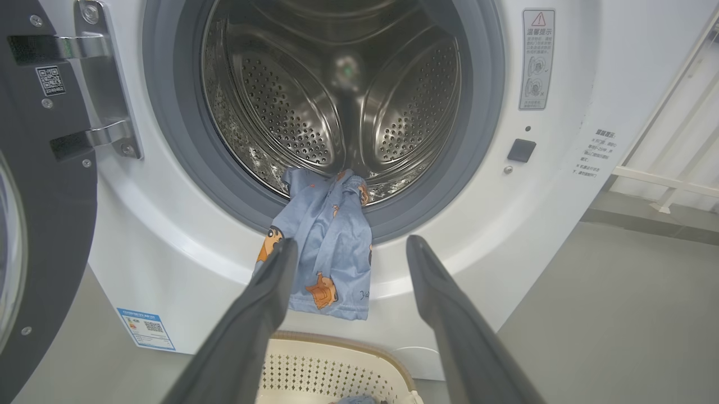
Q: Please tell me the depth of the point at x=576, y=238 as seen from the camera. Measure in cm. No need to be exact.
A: 98 cm
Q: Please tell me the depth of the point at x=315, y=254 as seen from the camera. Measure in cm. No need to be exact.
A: 31 cm
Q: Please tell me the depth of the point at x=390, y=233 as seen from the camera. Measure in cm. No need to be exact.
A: 33 cm
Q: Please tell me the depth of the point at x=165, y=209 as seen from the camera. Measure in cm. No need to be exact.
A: 31 cm
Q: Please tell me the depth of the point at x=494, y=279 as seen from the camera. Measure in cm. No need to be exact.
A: 35 cm
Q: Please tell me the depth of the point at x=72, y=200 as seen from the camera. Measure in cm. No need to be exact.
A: 22 cm
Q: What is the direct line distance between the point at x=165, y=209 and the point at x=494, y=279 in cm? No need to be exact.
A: 40 cm
